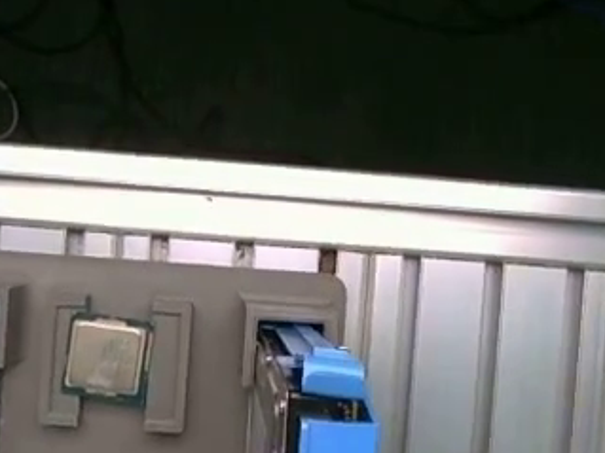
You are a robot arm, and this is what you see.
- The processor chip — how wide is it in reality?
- 3.4 cm.
